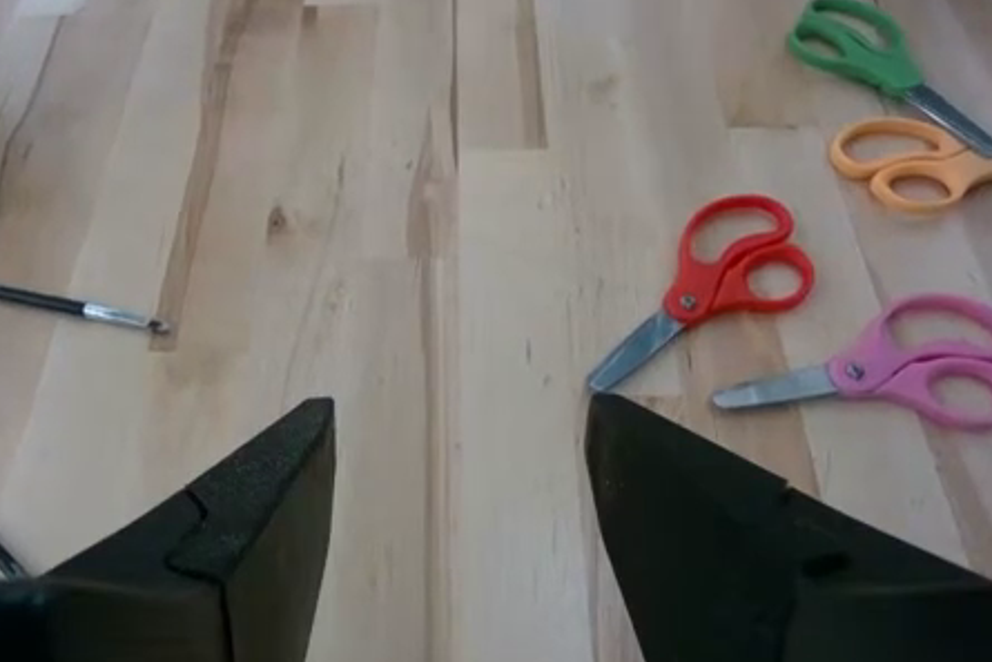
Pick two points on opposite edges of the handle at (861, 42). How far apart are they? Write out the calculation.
Real size ≈ 5.7 cm
Opposite edges: (799, 20), (913, 62)
Size in the image = √((913 - 799)² + (62 - 20)²) = 121 px
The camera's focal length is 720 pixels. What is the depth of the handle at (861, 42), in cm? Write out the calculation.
Distance from the camera = focal length × real size / size in the image = 720 × 5.7 / 121 = 33.9 cm
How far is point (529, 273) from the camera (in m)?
0.311
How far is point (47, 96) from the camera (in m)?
0.385
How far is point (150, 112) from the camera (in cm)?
37.5
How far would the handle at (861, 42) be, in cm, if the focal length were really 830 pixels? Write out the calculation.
Distance from the camera = focal length × real size / size in the image = 830 × 5.7 / 121 = 39.1 cm
